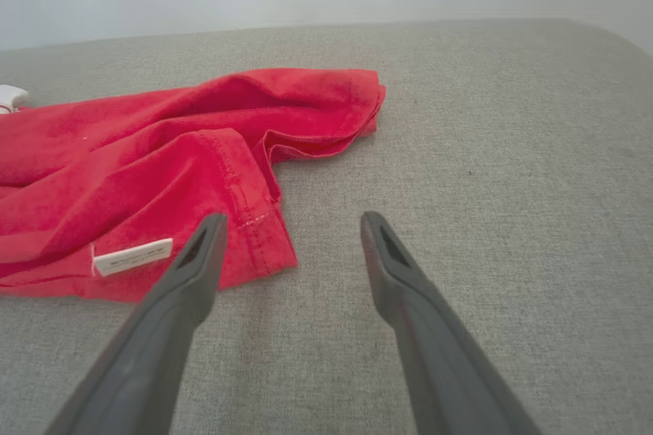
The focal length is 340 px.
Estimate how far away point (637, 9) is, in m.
0.44
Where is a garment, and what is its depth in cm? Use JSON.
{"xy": [7, 195], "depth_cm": 17.8}
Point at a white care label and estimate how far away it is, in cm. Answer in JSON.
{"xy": [114, 261], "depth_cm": 12.7}
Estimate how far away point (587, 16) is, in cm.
45.4
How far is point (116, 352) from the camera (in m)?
0.06
